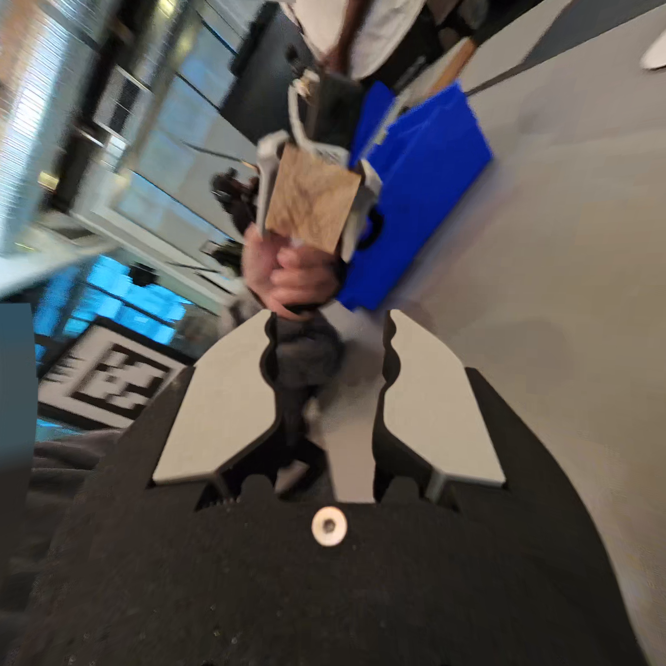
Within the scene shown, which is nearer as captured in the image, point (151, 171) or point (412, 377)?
point (412, 377)

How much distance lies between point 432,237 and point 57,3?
359.7 centimetres

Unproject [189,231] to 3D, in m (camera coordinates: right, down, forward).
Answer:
(-2.462, -1.752, 4.808)

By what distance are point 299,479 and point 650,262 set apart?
45.5cm

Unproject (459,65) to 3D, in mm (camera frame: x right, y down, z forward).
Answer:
(310, -657, 687)

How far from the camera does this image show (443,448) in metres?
0.067

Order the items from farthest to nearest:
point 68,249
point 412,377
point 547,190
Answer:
point 68,249, point 547,190, point 412,377

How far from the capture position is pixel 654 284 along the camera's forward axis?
0.169 meters

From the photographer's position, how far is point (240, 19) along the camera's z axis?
3483 millimetres

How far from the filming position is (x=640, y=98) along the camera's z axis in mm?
243

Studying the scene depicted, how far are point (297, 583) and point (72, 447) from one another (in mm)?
437

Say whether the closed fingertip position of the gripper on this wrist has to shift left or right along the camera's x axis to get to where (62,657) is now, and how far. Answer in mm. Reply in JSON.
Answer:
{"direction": "left", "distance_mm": 35}

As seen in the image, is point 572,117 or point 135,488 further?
point 572,117

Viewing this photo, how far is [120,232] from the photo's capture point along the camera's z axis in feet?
14.627

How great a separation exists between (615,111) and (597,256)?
0.170 metres

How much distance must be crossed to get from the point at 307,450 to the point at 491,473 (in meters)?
0.401

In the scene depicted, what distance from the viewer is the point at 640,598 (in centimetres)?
11.9

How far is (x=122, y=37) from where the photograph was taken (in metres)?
3.148

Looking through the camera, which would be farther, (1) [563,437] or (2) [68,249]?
(2) [68,249]

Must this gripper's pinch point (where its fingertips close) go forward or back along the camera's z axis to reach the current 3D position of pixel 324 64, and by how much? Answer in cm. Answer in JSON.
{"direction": "forward", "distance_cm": 80.0}

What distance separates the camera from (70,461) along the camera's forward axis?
1.062 feet

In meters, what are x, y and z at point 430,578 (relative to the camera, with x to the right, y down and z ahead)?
(0.015, 0.038, 0.043)

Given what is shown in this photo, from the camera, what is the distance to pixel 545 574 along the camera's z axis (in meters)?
0.047

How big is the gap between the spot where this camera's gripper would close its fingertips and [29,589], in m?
0.344

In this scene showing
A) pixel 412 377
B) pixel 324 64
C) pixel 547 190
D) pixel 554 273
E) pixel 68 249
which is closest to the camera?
pixel 412 377

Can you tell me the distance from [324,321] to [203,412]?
30.0 cm

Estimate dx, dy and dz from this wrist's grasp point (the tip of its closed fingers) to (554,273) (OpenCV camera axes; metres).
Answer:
(0.179, -0.038, 0.081)
